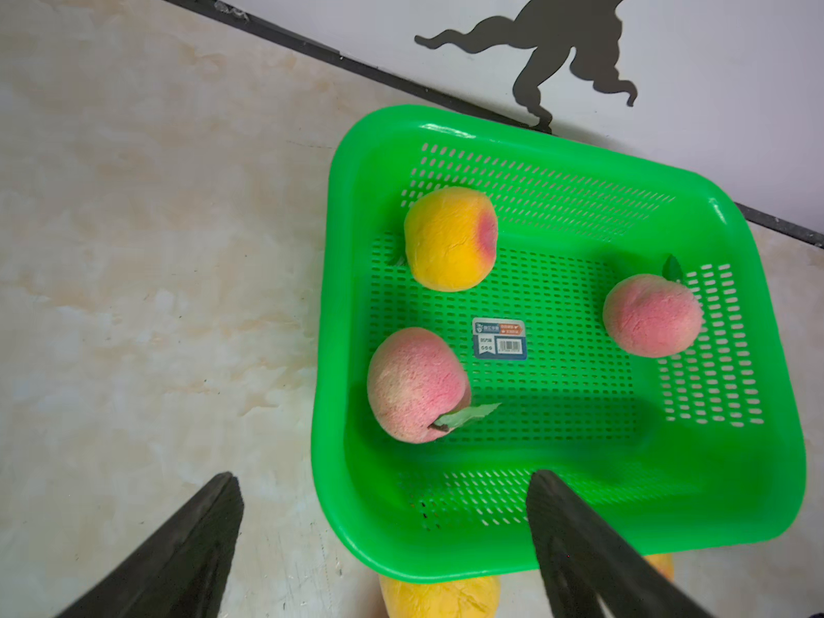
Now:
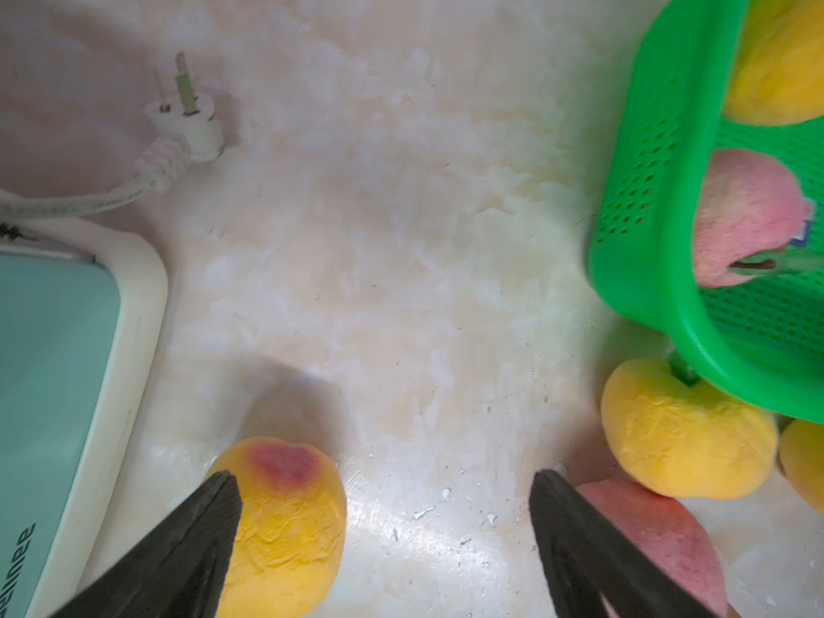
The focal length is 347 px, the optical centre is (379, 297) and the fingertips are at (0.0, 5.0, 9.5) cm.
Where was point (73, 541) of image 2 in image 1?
out of view
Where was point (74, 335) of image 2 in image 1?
out of view
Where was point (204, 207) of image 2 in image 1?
out of view
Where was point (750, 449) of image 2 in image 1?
[467, 599]
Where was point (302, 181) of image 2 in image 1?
[49, 443]
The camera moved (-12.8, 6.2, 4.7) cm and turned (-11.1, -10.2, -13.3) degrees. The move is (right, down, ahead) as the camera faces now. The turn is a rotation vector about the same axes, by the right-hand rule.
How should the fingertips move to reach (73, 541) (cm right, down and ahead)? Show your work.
Same point in image 1: out of view, so can't triangulate
Estimated depth ≈ 17.5 cm
Right of the camera ≈ -15.5 cm
Down from the camera ≈ 11.6 cm
From the fingertips = (right, down, depth) - fingertips = (-15.5, 11.6, 17.5) - (0.0, 5.0, 9.5) = (-15.5, 6.6, 8.0) cm
Would closing now pinch that exact spot? no
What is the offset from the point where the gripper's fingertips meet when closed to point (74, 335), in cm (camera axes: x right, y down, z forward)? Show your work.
Same point in image 1: out of view, so can't triangulate
Estimated depth ≈ 14.8 cm
Right of the camera ≈ -13.1 cm
Down from the camera ≈ 1.5 cm
From the fingertips = (right, down, depth) - fingertips = (-13.1, 1.5, 14.8) - (0.0, 5.0, 9.5) = (-13.1, -3.5, 5.3) cm
Would closing now pinch that exact spot? no
